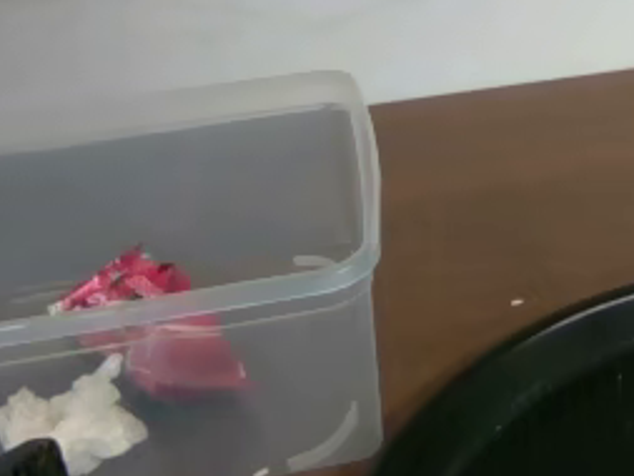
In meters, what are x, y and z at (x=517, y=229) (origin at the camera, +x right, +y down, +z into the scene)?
(0.113, -0.005, 0.447)

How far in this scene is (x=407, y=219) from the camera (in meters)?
0.478

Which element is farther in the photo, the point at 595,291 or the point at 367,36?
the point at 367,36

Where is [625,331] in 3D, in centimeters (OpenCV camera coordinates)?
(13.5, 4.2, 34.3)

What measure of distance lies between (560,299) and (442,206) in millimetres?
115

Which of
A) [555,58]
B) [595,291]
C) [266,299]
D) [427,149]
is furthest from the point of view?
[555,58]

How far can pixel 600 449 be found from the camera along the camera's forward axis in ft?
0.987

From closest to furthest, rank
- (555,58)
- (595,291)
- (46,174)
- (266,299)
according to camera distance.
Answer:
(266,299), (595,291), (46,174), (555,58)

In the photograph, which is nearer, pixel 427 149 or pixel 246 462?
pixel 246 462

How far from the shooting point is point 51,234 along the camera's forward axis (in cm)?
45.4

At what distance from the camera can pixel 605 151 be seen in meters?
0.506

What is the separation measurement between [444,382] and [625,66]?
377mm

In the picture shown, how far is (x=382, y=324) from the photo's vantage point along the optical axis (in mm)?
398

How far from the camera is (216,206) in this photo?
0.443m

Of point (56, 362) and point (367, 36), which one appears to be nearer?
point (56, 362)

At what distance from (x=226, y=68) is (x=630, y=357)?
388 millimetres

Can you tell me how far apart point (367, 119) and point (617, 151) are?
0.222 metres

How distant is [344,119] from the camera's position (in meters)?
0.404

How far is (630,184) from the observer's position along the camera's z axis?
1.536ft

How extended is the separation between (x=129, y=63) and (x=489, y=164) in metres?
0.276

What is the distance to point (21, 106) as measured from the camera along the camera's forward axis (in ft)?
2.090

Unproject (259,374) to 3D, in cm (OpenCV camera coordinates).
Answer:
(-1.8, 4.7, 29.2)

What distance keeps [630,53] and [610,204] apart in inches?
8.41
